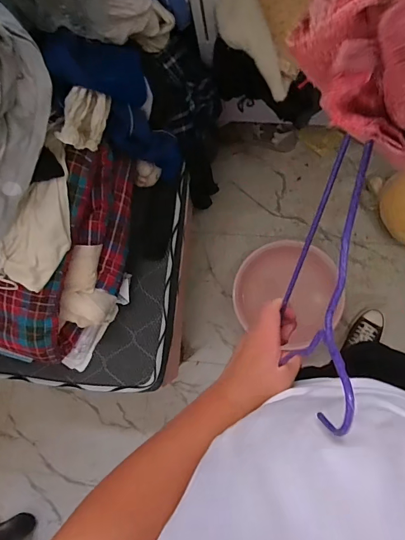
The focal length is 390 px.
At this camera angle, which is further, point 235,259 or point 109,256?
point 235,259

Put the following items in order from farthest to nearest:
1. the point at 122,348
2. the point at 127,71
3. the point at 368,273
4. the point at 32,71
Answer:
1. the point at 368,273
2. the point at 122,348
3. the point at 127,71
4. the point at 32,71

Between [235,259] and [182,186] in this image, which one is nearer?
[182,186]

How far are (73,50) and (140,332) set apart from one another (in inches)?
26.22

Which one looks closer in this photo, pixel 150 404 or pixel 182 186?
pixel 182 186

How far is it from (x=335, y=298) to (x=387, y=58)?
18.1 centimetres

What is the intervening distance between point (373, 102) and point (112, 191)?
72.3cm

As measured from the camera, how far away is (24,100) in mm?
689

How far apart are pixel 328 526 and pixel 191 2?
0.993 meters

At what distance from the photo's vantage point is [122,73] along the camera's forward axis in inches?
31.85

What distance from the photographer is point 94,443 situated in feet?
4.643

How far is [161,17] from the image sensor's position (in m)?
0.861

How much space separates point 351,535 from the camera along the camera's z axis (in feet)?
0.726

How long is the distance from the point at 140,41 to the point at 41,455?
1.431m

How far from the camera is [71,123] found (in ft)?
2.405

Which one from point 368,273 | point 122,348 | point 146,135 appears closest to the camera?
point 146,135

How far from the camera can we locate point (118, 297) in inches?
40.01

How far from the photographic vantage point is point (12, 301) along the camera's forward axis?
87.3 centimetres

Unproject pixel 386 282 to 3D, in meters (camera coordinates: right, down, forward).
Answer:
(0.634, 0.043, 1.327)

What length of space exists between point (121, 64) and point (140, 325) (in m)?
0.624

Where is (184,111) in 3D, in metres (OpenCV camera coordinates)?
(-0.045, -0.407, 1.006)

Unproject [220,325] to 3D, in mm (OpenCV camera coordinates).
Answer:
(68, 208, 1444)

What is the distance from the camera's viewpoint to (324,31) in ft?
0.826
